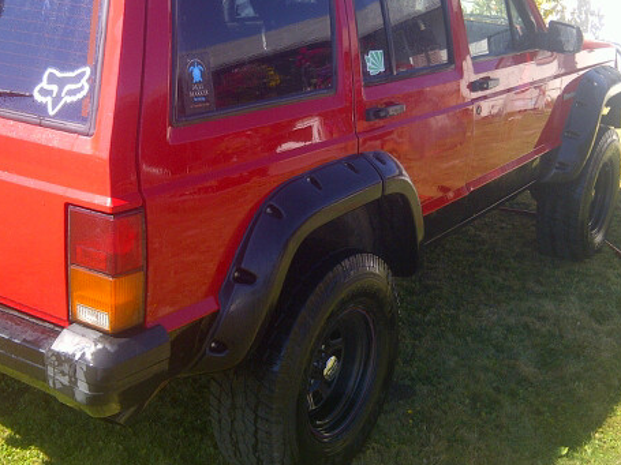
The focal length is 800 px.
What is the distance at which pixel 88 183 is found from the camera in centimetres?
215

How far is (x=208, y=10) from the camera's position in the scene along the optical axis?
2397mm

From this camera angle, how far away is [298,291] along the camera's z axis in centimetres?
279

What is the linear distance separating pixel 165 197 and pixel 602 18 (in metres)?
9.92

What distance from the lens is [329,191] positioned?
2791mm

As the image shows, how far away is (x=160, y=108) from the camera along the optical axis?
7.33 feet

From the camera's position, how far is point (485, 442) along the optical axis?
3412mm

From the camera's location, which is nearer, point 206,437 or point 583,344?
point 206,437

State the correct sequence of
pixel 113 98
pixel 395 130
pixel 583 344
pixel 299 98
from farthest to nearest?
pixel 583 344 → pixel 395 130 → pixel 299 98 → pixel 113 98

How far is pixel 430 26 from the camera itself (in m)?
3.58

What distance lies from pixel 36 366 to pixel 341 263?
3.68 feet

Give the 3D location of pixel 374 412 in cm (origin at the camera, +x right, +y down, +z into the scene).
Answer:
(26, 72, 330)

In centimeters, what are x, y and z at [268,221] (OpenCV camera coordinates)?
(-14, -4, 259)

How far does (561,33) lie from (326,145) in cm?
215

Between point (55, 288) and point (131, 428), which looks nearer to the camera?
point (55, 288)

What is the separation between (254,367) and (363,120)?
1.03 m

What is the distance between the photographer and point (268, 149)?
103 inches

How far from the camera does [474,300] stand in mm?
4678

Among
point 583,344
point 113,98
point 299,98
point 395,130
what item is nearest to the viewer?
point 113,98

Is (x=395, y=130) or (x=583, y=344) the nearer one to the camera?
(x=395, y=130)

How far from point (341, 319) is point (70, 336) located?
1160 millimetres

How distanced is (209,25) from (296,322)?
3.35 ft

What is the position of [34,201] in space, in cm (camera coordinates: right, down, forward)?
(-79, -9, 225)
